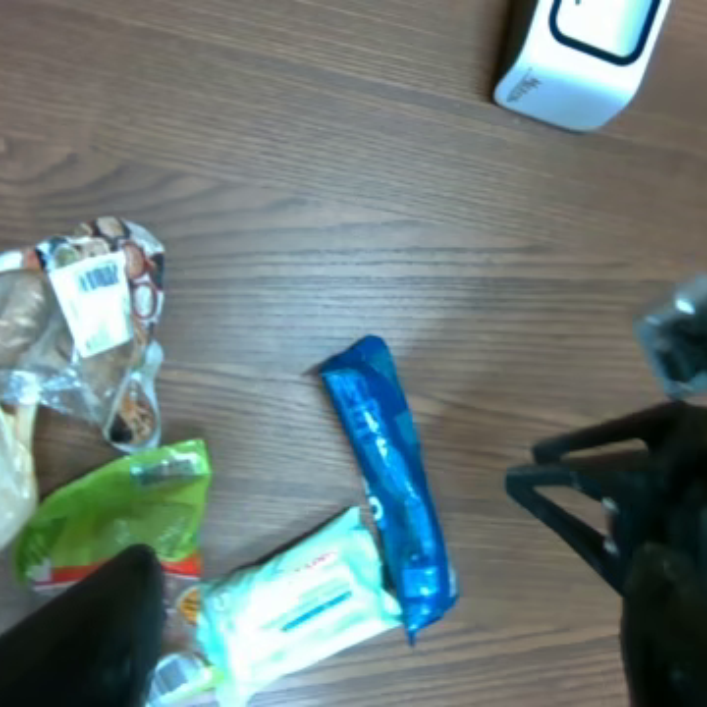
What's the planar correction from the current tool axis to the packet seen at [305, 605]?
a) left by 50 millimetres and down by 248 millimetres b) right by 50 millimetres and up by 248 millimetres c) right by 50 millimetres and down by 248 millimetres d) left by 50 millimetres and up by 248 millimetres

a)

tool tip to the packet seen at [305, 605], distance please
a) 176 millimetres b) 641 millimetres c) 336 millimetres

c)

